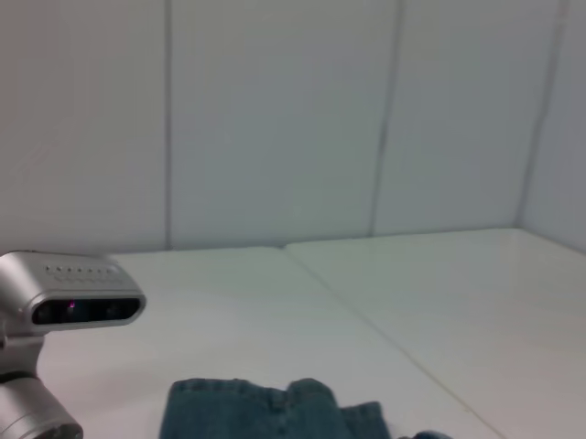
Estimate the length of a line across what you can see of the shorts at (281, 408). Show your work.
Physical span ≈ 20.2 cm
Endpoints: (166, 408), (380, 408)
Apparent span = 380 - 166 = 214 px
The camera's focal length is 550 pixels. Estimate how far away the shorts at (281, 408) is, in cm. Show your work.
Depth = focal length * physical span / apparent span = 550 * 20.2 / 214 = 51.9 cm
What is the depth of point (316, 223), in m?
0.992
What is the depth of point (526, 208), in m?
1.189
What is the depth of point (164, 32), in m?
0.778
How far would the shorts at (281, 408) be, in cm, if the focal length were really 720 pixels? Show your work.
Depth = focal length * physical span / apparent span = 720 * 20.2 / 214 = 68.0 cm
